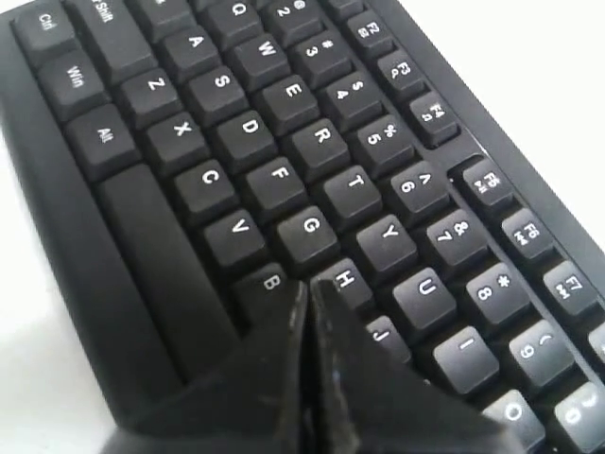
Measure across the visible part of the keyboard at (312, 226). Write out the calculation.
Actual size ≈ 16.5 cm
Edges: (37, 226), (580, 226)
Size in the image = 580 − 37 = 543 px
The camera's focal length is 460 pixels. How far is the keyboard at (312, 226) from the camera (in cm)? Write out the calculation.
Depth = focal length × actual size / size in the image = 460 × 16.5 / 543 = 14.0 cm
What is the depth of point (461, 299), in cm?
13.2
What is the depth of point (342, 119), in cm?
15.1
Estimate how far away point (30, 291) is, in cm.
14.4
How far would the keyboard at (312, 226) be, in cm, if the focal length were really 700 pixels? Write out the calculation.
Depth = focal length × actual size / size in the image = 700 × 16.5 / 543 = 21.3 cm
